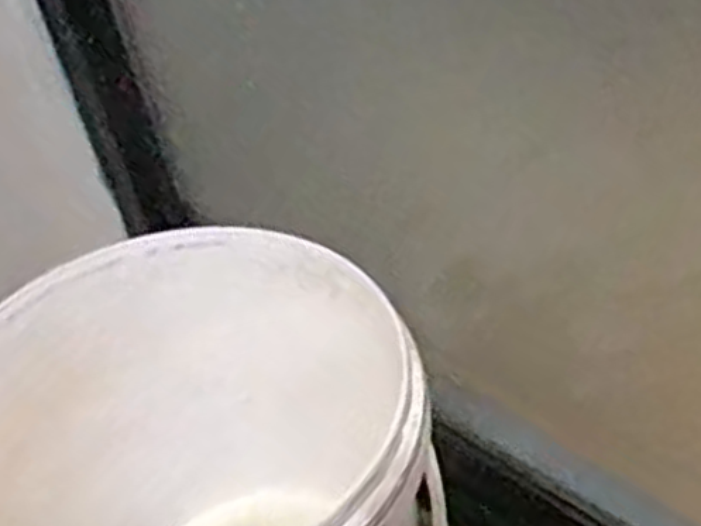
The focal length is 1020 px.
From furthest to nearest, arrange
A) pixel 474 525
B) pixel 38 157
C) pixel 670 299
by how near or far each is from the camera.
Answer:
pixel 38 157
pixel 474 525
pixel 670 299

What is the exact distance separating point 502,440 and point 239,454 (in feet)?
0.783

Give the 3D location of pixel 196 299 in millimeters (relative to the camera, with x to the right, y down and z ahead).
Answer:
(-110, 27, 748)

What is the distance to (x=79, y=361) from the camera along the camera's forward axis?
71.3cm

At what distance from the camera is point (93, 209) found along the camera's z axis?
1.285m

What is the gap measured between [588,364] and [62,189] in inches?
30.06

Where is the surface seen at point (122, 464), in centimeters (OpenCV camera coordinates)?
(-17.5, 15.6, 79.4)

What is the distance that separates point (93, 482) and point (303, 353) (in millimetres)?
193

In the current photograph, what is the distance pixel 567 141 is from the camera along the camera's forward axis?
71.9 cm

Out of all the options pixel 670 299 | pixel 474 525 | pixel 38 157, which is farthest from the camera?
pixel 38 157

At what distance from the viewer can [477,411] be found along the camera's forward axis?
75.7cm

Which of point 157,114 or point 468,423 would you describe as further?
point 157,114

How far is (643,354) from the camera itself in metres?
0.716

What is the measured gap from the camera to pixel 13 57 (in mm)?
1089

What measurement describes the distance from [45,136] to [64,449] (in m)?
0.576

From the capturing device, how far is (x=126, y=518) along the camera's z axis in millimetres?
829

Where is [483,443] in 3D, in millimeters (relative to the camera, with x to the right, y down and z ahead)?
(100, 137, 760)

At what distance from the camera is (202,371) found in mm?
795

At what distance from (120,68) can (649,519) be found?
586 millimetres

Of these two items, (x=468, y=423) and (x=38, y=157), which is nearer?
(x=468, y=423)

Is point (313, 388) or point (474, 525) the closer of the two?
point (474, 525)

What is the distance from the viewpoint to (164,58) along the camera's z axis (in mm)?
881

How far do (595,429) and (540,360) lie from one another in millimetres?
68
